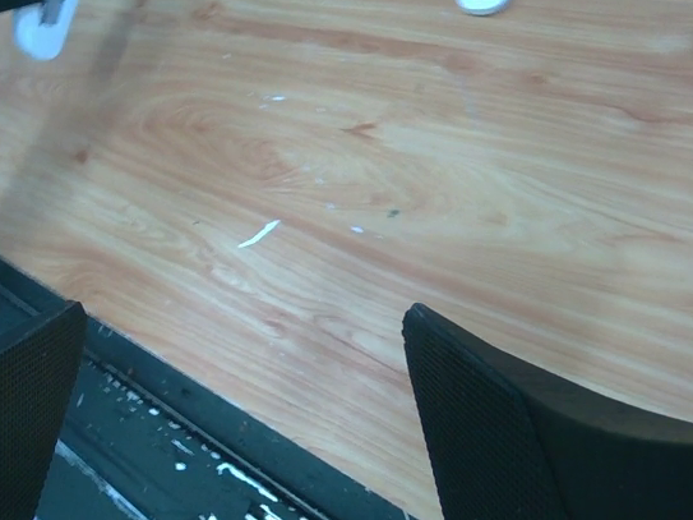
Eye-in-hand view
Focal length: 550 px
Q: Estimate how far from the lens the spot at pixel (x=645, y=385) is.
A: ~29.1 cm
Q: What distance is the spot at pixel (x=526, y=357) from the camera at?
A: ~31.0 cm
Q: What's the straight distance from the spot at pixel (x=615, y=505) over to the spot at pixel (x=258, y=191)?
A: ~34.8 cm
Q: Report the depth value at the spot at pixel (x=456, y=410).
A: ~11.4 cm
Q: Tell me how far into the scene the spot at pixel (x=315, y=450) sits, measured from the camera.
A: ~33.4 cm
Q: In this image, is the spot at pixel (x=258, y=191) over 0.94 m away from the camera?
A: no
